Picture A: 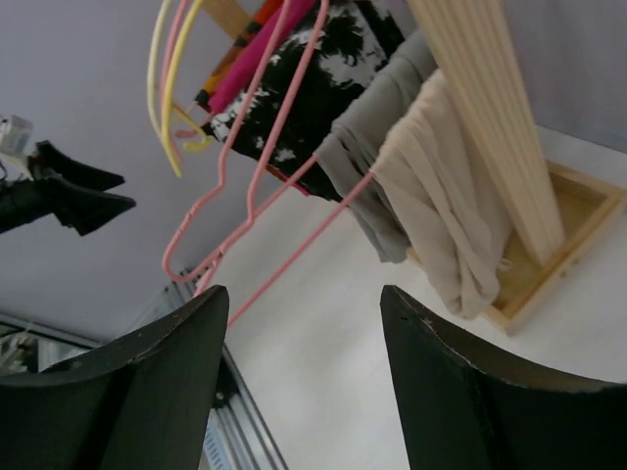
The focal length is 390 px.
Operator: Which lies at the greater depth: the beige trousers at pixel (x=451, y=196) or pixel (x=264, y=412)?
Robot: pixel (x=264, y=412)
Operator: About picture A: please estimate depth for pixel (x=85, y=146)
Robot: 75.0 cm
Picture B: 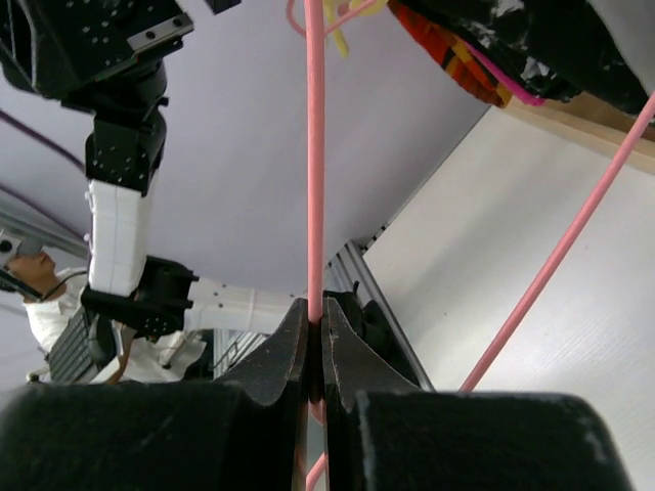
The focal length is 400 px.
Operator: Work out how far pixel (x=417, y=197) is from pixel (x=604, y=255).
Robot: 38.3 cm
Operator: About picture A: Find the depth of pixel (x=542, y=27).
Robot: 52.5 cm
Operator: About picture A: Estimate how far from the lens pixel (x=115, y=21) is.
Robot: 67.3 cm
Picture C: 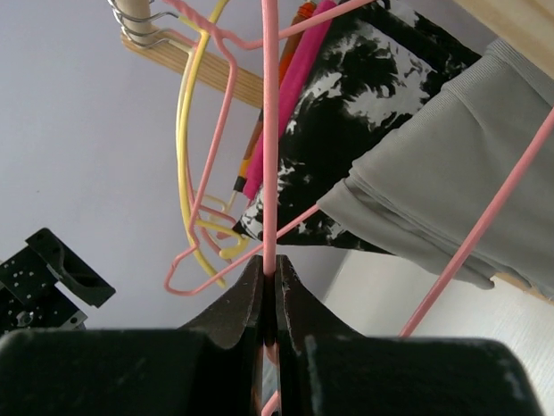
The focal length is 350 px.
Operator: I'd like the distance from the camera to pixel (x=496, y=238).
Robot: 26.2 cm
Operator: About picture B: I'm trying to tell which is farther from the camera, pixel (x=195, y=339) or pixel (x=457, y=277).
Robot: pixel (x=195, y=339)
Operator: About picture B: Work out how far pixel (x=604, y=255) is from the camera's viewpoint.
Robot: 46.7 cm
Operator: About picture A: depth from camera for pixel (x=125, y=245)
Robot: 90.4 cm
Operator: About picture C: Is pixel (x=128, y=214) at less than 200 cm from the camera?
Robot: yes
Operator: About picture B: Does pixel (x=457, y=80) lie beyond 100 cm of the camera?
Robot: no
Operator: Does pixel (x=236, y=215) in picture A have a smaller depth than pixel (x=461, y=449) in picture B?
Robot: no
